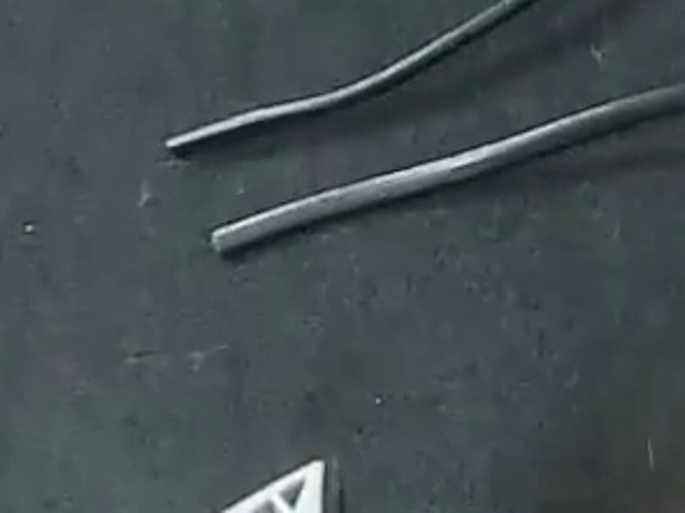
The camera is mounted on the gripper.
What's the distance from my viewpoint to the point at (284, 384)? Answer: about 18.5 cm
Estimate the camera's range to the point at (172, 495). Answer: about 18.2 cm
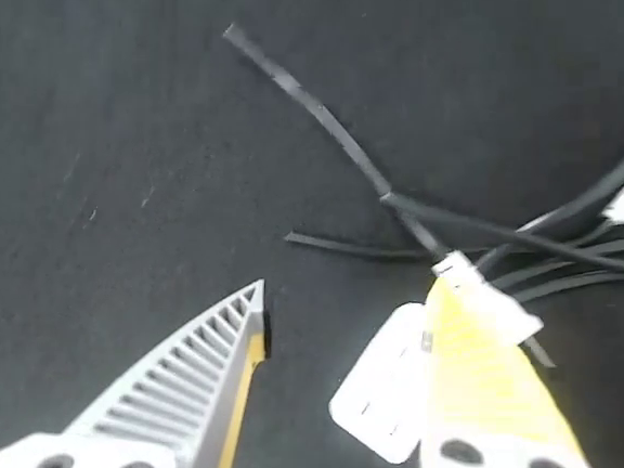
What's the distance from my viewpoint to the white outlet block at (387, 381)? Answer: about 18.0 cm
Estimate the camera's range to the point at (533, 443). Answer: about 7.8 cm
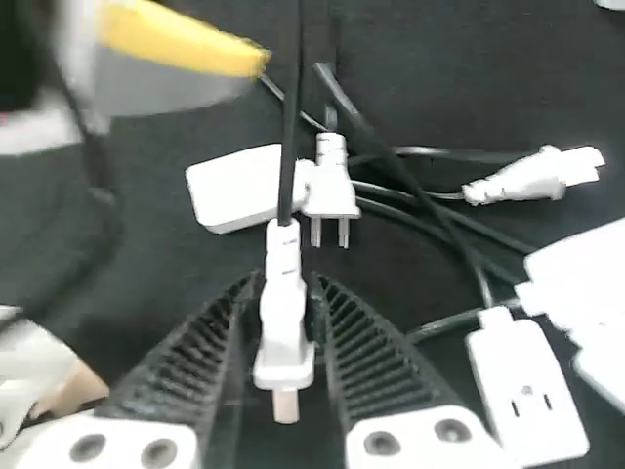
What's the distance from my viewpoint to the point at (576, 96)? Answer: about 21.2 cm
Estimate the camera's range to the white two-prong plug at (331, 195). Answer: about 19.7 cm
